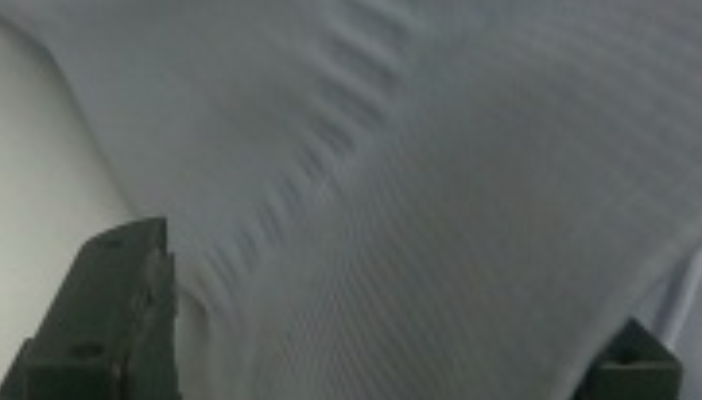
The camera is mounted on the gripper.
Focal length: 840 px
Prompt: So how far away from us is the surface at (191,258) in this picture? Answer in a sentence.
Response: The depth of the surface at (191,258) is 15.4 centimetres.

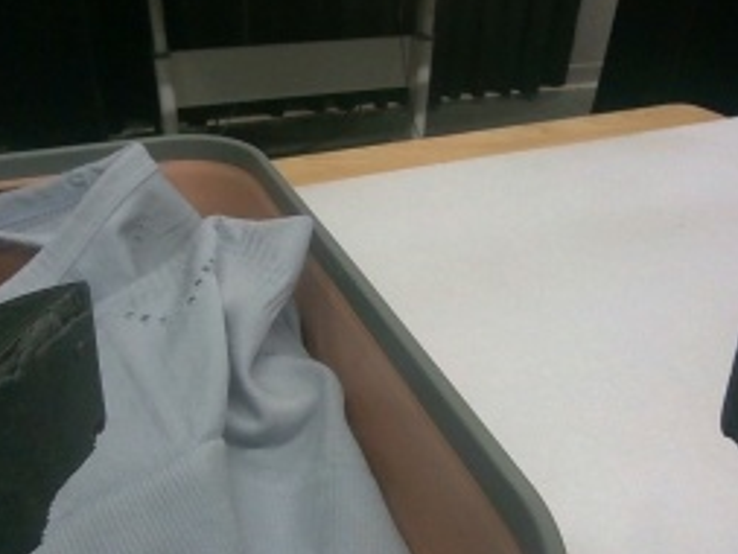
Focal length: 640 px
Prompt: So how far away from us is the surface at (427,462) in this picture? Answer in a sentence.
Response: The depth of the surface at (427,462) is 16.9 centimetres.

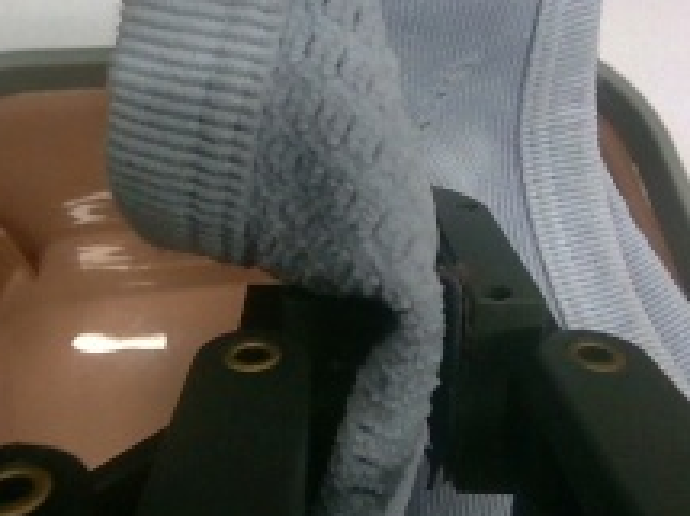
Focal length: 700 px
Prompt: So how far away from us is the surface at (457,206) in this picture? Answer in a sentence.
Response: The depth of the surface at (457,206) is 11.1 centimetres.

